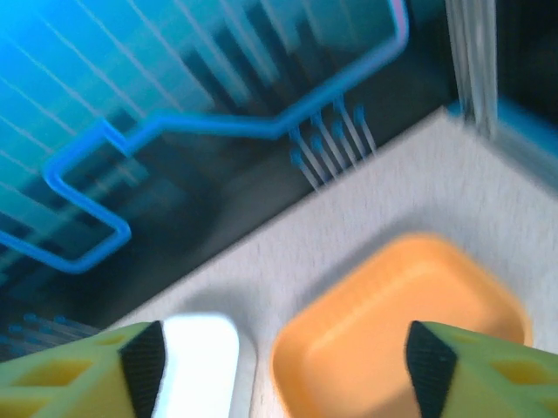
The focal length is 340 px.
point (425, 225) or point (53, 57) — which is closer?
point (53, 57)

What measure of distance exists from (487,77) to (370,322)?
37.4cm

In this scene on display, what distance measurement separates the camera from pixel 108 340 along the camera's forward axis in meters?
0.078

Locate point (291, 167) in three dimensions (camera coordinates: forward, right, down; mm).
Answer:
(523, 17, -69)

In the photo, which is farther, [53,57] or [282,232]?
[282,232]

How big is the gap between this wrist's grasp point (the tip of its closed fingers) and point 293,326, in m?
0.316

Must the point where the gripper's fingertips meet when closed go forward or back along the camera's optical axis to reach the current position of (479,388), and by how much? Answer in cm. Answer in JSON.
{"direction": "back", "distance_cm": 3.2}

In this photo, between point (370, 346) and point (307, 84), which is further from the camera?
point (307, 84)

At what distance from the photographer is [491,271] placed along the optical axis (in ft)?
1.253

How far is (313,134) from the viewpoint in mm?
495

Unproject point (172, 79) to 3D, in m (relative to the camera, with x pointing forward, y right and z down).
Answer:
(0.389, -0.124, -0.152)

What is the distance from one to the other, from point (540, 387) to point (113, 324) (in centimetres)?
71.2

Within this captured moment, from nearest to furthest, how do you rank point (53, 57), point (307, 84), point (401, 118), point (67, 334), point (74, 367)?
point (74, 367) < point (53, 57) < point (307, 84) < point (401, 118) < point (67, 334)

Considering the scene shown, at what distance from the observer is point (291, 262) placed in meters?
0.520

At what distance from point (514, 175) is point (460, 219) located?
8.7 centimetres

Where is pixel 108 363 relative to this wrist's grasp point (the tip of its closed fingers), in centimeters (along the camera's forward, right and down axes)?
(-2.6, -3.5, -0.5)

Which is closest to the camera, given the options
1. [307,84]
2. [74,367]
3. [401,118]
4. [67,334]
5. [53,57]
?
[74,367]

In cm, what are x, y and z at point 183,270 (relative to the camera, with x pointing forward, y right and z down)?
(60.3, -17.1, 10.2)

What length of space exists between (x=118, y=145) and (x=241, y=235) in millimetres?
247

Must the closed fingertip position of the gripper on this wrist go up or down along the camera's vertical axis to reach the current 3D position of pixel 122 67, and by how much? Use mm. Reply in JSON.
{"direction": "up", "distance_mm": 192}

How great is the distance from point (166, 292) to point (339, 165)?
380mm

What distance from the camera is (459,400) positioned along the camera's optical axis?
0.068 m

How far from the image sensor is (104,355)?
0.070 metres

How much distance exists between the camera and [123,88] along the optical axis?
380 mm

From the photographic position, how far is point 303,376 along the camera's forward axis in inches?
15.75

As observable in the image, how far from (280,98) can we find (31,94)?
0.911 feet

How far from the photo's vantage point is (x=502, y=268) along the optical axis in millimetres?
377
